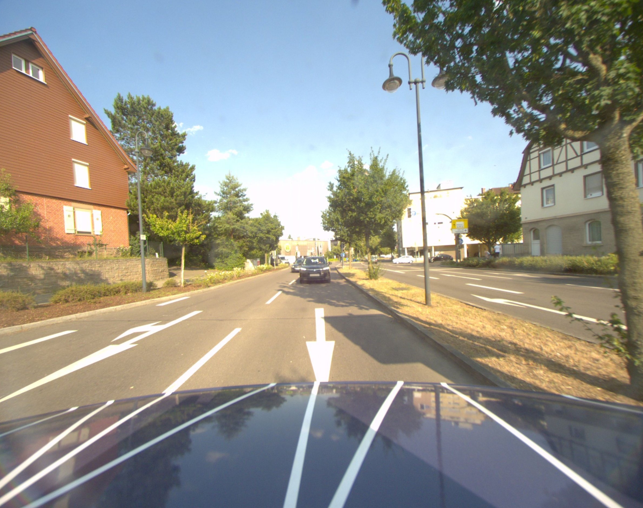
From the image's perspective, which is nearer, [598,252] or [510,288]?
[510,288]

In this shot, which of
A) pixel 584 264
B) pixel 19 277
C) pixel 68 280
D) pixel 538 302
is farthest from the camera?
pixel 584 264

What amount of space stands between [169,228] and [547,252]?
85.7 feet

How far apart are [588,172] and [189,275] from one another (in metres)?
31.6

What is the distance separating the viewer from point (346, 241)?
23.5 m

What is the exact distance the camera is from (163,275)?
735 inches

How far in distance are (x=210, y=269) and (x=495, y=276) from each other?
2753 cm

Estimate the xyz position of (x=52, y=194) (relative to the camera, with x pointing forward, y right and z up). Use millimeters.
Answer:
(14388, -15986, 3517)

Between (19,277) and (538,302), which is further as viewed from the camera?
(19,277)

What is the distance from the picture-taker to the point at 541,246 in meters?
20.0

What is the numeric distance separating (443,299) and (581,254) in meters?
15.5

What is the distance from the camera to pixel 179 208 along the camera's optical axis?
71.1ft

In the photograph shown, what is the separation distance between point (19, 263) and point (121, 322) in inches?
376

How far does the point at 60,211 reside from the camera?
1475 cm

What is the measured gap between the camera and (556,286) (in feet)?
37.8

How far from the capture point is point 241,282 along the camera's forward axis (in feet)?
55.5

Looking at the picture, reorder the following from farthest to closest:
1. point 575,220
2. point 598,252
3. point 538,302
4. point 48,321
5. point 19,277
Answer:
1. point 575,220
2. point 598,252
3. point 19,277
4. point 538,302
5. point 48,321

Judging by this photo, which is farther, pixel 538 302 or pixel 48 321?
pixel 538 302

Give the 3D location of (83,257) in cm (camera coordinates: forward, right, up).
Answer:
(1358, -1340, -20)

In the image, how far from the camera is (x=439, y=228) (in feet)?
170

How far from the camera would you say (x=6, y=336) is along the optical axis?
5.36m

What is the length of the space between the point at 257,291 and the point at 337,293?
431 cm

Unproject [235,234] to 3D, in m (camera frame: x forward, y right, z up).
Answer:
(26.84, -9.53, 2.11)
